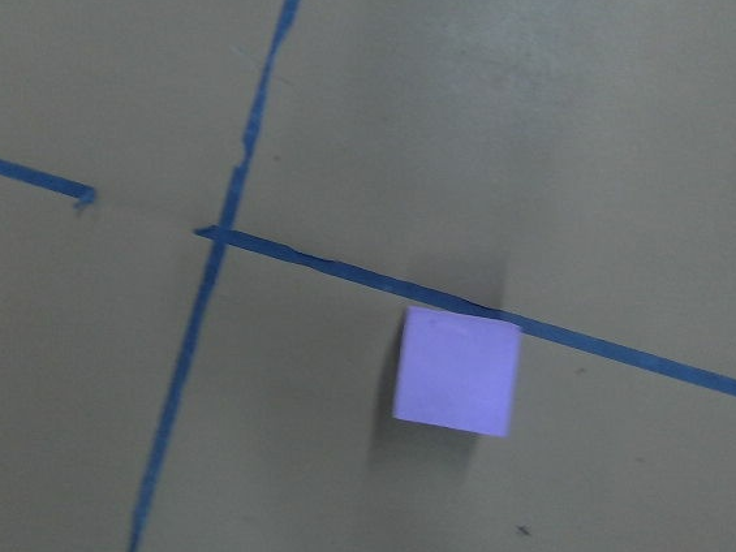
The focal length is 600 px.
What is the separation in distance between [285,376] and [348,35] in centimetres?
22.5

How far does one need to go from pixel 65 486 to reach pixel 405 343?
0.25 m

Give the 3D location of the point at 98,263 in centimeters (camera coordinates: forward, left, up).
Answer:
(39.4, 17.7, 0.8)

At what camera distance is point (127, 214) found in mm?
395

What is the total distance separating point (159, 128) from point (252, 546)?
0.911 feet

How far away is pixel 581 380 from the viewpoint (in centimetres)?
37.9

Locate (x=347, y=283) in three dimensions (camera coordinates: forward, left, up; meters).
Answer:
(0.387, 0.013, -0.005)

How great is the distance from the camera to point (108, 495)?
15.33 inches

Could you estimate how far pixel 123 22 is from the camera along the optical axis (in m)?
0.40

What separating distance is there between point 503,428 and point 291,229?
0.588 feet

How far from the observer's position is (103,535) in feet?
1.27

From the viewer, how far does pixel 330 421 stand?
0.39 m

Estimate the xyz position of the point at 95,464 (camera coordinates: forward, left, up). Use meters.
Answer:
(0.390, 0.177, -0.123)

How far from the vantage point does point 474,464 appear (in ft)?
1.25

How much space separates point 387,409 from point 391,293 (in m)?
0.07

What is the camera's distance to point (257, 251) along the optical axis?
39.0 cm

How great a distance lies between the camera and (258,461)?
0.39 metres

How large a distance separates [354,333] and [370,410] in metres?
0.05
